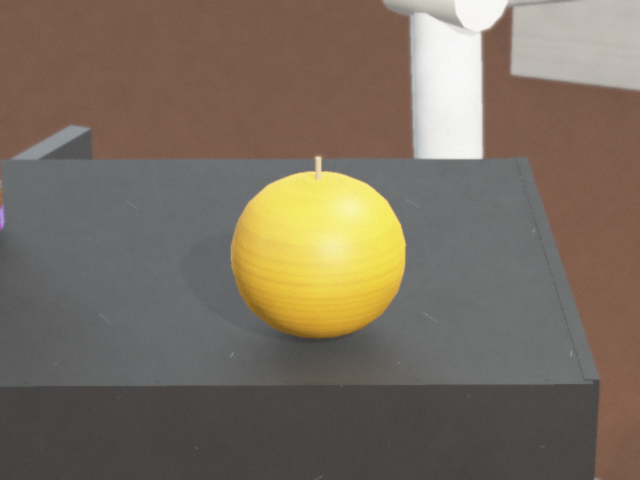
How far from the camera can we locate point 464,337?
0.89 metres

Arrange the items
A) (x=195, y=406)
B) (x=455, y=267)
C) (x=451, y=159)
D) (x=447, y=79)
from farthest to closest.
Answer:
(x=447, y=79) > (x=451, y=159) > (x=455, y=267) > (x=195, y=406)

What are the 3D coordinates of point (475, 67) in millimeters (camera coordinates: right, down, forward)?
(109, -120, 1368)

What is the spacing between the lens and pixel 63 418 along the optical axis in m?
0.85

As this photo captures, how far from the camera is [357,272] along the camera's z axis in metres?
0.85

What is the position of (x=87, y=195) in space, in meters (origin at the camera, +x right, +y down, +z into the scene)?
(-0.126, -0.024, 1.061)

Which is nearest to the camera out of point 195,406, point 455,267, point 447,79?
point 195,406

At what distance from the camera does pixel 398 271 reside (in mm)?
870

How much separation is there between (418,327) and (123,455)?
148 mm

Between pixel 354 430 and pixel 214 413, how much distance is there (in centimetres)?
6.1

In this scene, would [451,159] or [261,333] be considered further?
[451,159]

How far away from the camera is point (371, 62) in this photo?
15.630ft

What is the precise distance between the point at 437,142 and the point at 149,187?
358 mm

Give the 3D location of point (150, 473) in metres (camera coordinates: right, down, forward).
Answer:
(-0.074, 0.102, 0.856)

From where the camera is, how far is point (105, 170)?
1.10m

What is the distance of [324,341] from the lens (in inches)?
34.78

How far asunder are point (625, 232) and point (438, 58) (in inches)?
94.64

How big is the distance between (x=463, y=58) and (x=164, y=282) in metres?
0.47

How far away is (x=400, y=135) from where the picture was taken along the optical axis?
424.3 cm

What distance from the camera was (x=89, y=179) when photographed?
42.70 inches

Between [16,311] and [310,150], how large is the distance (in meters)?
3.25

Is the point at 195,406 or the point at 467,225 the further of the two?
the point at 467,225

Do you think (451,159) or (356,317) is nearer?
(356,317)
